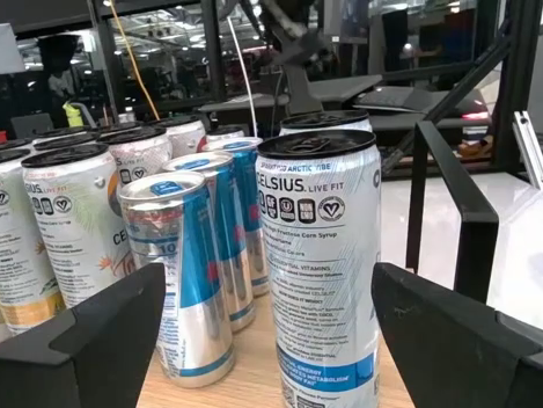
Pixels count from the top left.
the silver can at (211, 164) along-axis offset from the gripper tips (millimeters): 157
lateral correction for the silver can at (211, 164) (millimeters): left 25
